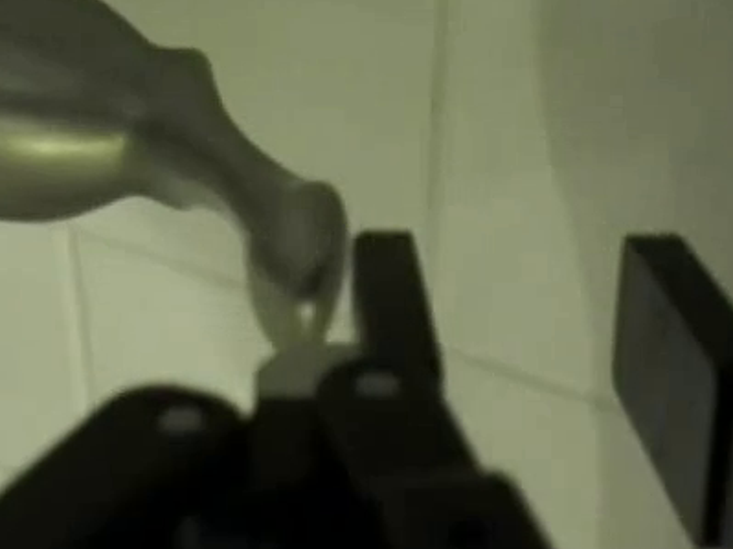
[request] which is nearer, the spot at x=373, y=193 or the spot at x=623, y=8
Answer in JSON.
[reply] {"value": "spot at x=623, y=8"}
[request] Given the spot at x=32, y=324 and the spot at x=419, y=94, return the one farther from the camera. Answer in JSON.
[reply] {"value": "spot at x=32, y=324"}
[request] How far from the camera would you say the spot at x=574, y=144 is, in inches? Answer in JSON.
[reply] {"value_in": 11.4}
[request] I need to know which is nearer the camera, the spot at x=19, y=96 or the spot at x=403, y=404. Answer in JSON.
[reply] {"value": "spot at x=403, y=404"}
